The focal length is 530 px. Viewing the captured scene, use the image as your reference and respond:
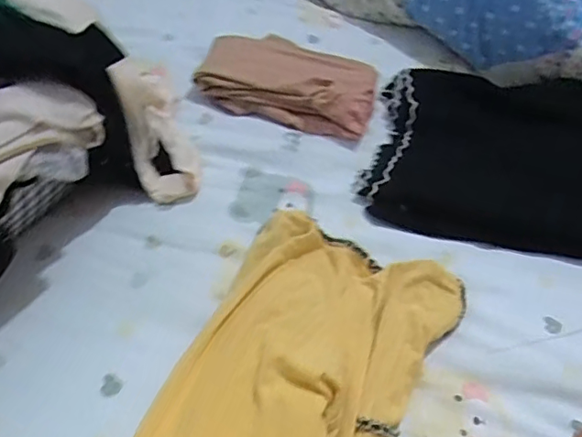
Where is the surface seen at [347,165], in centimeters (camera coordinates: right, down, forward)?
(7.4, -6.9, 69.8)

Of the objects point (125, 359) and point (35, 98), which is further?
point (125, 359)

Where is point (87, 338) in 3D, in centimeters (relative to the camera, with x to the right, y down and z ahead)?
(-19.2, 11.4, 49.9)

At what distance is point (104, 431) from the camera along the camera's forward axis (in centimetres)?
44.0

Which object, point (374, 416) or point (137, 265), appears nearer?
point (374, 416)

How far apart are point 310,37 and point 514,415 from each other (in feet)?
2.127

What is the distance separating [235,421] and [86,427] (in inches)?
5.03

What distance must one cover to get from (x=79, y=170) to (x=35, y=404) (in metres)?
0.206

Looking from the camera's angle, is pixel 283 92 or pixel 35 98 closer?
pixel 35 98

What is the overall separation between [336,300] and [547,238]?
29.1 centimetres

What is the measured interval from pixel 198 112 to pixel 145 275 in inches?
11.36

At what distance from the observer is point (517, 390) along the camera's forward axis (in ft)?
1.668

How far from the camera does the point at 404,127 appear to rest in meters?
0.736

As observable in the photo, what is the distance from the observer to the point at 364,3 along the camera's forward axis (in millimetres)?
931

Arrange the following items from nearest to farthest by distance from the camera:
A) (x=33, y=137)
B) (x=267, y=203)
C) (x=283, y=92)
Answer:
(x=33, y=137)
(x=267, y=203)
(x=283, y=92)

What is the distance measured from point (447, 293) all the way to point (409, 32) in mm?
538

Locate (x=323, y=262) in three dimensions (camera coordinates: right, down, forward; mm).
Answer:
(35, 47, 567)

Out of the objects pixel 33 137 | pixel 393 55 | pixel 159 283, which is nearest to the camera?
pixel 33 137

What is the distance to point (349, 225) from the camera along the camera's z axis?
0.633 m

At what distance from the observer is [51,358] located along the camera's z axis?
481 millimetres

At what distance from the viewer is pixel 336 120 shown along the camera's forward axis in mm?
713

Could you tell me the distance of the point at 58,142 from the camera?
1.465 ft

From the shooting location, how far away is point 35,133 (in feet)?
1.389
